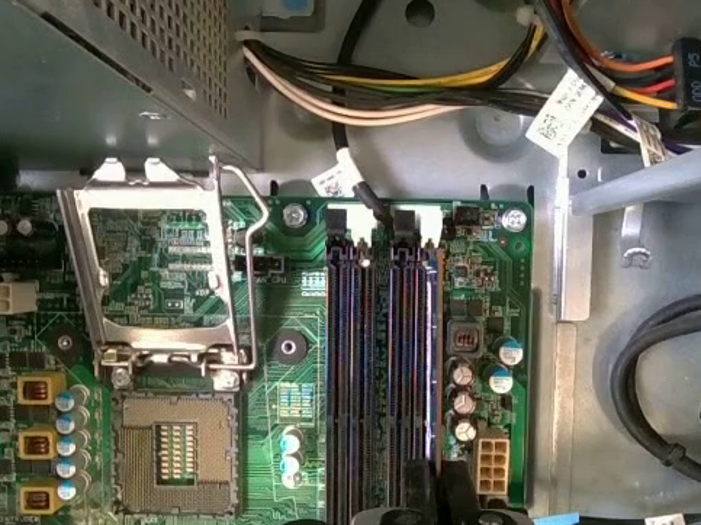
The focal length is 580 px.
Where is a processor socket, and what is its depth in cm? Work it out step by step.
Position in the image: (170, 447)
Edge pixels: (116, 453), (235, 453)
Span in the image = 235 - 116 = 119 px
Actual span ~ 4.0 cm
Distance from the camera = focal length * actual span / span in the image = 580 * 4.0 / 119 = 19.5 cm
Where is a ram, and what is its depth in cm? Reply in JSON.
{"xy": [434, 383], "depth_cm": 18.0}
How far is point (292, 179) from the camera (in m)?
0.196
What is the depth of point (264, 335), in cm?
19.0
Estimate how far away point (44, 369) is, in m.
0.190
